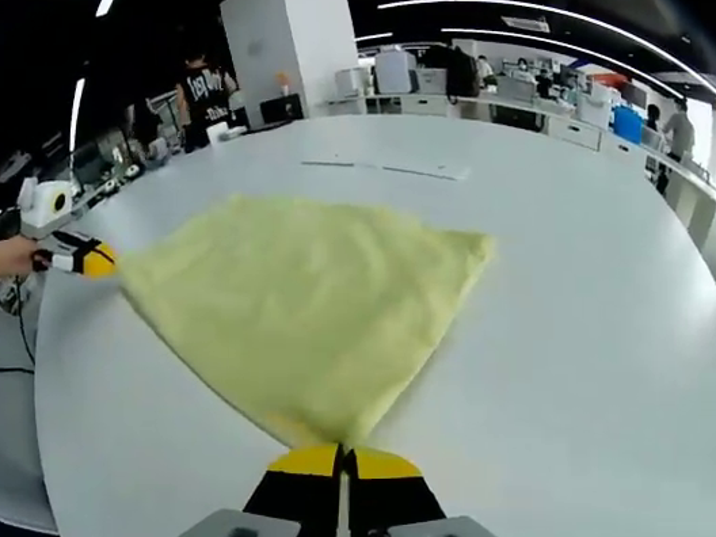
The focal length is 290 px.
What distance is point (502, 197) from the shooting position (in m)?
0.32

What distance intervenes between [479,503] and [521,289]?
0.503 ft

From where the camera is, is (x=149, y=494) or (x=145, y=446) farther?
(x=145, y=446)

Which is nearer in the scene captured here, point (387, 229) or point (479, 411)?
point (479, 411)

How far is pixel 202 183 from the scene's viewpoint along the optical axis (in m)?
0.58

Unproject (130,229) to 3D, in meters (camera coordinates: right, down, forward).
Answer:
(-0.473, -0.103, 0.465)

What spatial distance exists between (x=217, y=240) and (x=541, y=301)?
1.094 ft

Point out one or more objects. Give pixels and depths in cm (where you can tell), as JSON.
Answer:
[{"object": "white pillar", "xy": [282, 40]}, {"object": "strip", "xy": [387, 168], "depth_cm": 43.1}, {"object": "garment", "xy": [309, 304], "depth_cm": 20.4}]

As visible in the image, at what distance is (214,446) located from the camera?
0.12 meters

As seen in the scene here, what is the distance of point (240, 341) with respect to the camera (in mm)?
183

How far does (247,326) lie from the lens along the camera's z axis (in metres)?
0.20

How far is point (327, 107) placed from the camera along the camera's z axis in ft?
8.74

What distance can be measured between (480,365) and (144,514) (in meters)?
0.22

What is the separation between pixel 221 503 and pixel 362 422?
8.7cm

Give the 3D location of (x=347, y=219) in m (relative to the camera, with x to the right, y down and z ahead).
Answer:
(-0.010, -0.052, 0.299)

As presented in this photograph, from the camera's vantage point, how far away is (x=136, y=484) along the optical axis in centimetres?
9.5

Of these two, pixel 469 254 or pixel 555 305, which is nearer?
pixel 555 305

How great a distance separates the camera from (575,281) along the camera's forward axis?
19.2 centimetres
